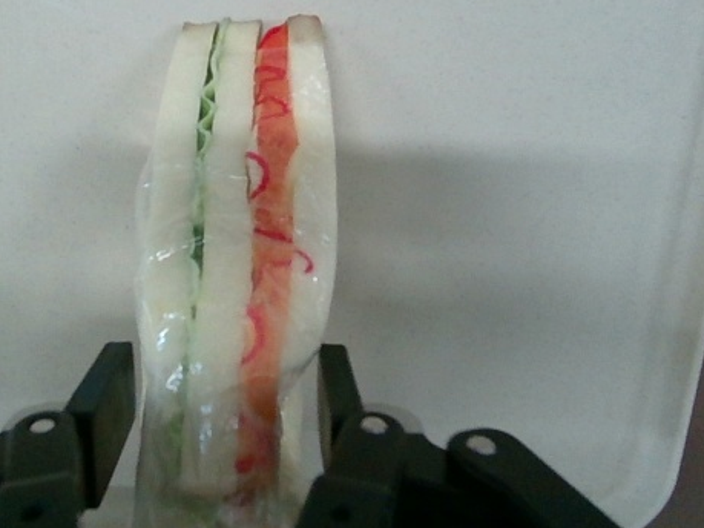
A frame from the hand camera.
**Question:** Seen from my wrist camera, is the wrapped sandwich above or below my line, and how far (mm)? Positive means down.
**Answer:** -41

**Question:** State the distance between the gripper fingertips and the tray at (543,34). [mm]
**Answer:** 150

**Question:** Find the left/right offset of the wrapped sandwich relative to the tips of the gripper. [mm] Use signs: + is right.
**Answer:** 3

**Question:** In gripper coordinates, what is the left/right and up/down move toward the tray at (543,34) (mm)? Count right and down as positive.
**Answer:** (104, -94)

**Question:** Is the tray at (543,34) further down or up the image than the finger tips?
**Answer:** up

